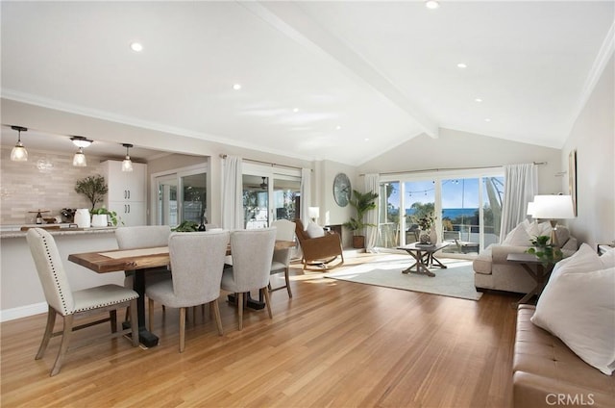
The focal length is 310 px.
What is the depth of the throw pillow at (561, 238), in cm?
393.8
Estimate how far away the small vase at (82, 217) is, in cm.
402.0
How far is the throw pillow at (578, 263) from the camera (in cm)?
194.0
